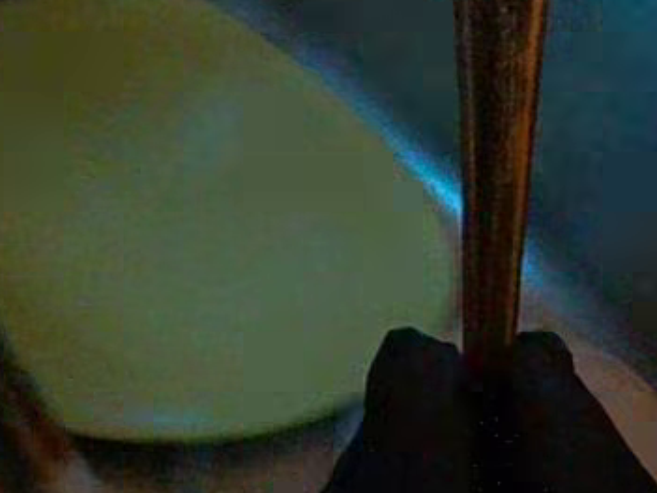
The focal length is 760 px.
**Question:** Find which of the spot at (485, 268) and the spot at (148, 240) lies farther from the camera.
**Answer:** spot at (148, 240)

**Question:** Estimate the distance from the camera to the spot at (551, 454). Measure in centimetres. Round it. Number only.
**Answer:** 7

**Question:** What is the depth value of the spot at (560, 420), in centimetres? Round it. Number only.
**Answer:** 8

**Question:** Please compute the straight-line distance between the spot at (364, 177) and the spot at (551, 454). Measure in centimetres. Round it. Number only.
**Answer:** 27

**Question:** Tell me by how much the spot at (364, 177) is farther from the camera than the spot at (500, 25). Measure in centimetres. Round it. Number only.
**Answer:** 26

